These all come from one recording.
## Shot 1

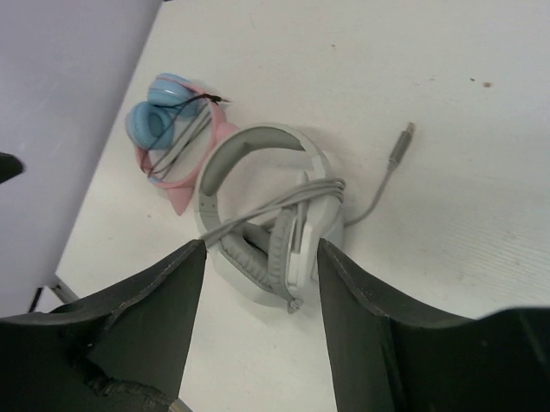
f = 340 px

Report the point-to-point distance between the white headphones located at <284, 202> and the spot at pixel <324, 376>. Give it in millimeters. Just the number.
196
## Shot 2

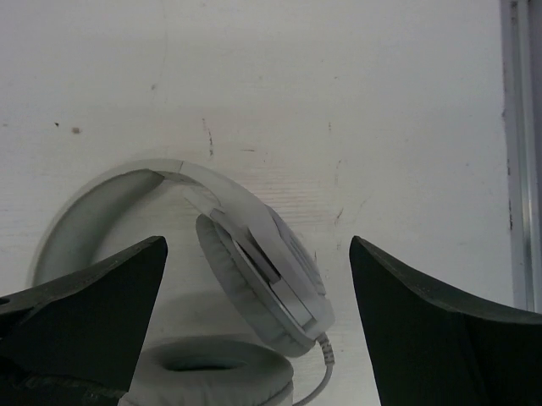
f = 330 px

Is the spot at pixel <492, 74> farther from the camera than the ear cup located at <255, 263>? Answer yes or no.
yes
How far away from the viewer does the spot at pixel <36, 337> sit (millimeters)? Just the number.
68
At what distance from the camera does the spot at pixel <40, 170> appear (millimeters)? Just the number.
276
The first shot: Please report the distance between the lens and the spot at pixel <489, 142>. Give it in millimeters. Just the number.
330
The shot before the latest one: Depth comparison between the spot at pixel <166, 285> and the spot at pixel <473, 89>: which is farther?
spot at pixel <473, 89>
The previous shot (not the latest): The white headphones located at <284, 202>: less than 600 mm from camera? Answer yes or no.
yes
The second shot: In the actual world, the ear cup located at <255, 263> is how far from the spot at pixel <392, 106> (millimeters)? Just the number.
213
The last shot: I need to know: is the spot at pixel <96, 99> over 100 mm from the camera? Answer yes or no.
yes
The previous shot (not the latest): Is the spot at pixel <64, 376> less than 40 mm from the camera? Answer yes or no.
no
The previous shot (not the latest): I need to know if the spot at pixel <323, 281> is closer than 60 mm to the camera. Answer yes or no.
no
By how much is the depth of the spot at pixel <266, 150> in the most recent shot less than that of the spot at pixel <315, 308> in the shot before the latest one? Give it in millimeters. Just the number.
90
